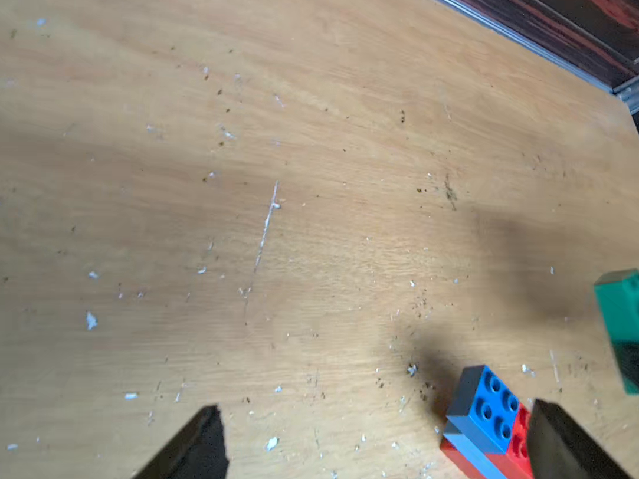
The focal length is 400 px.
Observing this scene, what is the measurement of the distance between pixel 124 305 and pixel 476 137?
0.344 meters

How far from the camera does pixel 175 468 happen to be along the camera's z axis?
82mm

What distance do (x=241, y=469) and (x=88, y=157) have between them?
175 millimetres

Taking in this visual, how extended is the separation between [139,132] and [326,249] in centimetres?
13.4

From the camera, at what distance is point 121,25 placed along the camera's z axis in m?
0.264

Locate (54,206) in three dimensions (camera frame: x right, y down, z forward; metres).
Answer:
(-0.131, -0.017, 0.219)

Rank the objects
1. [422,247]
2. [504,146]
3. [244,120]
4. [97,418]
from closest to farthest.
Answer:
[97,418] → [244,120] → [422,247] → [504,146]

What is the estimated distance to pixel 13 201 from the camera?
0.698 feet

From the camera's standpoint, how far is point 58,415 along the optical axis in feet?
0.648

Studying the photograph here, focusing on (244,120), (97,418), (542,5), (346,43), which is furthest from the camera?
(542,5)

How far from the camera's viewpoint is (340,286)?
0.275 meters

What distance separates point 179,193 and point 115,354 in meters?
0.086

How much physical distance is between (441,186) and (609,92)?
0.520 metres

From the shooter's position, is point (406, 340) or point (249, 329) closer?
point (249, 329)

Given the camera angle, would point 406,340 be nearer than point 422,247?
Yes

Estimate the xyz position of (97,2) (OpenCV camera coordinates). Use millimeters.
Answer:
(-140, -143, 262)

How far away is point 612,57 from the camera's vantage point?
57.8 centimetres

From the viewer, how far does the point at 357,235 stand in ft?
0.961

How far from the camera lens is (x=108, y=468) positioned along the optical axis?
20.0 centimetres

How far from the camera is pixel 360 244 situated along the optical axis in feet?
0.955

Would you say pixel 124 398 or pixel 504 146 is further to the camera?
pixel 504 146

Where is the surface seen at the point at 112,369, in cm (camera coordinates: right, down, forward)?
(-9.6, 5.6, 21.0)

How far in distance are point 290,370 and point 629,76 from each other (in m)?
0.758
